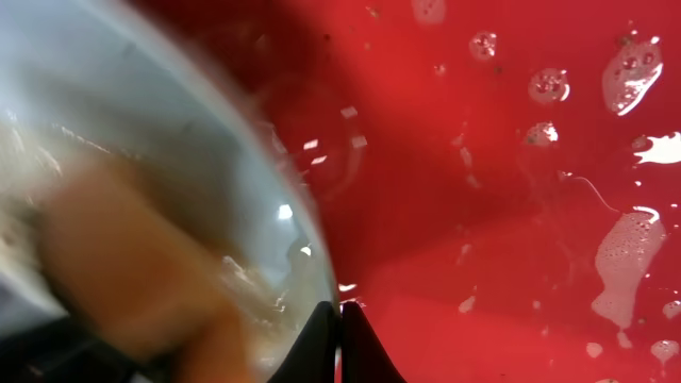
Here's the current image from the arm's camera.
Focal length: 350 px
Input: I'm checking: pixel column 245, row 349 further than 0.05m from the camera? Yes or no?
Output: yes
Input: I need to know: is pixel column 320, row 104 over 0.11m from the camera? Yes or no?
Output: no
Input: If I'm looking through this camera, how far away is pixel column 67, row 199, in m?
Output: Looks like 0.088m.
